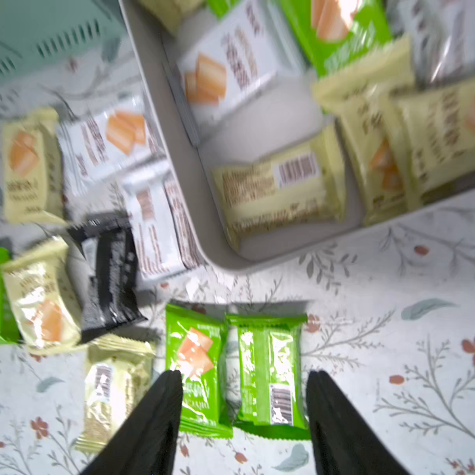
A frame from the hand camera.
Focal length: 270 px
Q: In the end effector's frame, what displacement reaches the green cookie packet at pixel (341, 28), in mm? Answer in JSON. Positive means left and up and forward.
A: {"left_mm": -50, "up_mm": 116, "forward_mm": 112}
Q: Please say distance from gripper finger tip until the small white packet at pixel (109, 142). Report lengths in mm. Answer in JSON.
A: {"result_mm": 177}
